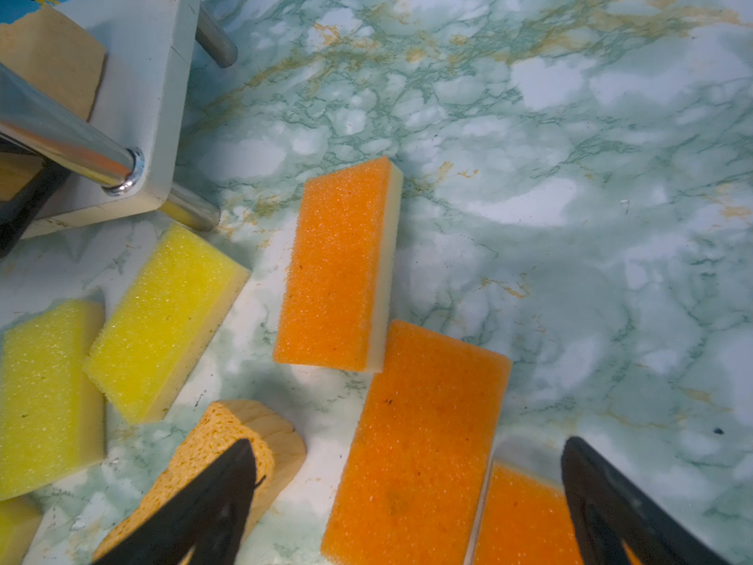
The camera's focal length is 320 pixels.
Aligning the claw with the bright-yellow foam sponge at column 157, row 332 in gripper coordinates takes 0.167 meters to the left and 0.042 meters down.
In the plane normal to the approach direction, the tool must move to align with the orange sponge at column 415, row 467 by 0.006 meters to the right and 0.063 meters down.
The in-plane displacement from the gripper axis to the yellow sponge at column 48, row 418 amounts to 0.242 meters to the left and 0.091 meters down.
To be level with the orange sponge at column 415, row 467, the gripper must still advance 0.037 meters.
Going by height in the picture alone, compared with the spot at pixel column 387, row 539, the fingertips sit higher.
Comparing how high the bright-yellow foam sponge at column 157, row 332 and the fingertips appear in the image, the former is higher.
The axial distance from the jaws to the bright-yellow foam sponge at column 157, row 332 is 0.114 meters.
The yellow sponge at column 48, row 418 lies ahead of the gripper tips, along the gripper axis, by 0.091 meters.
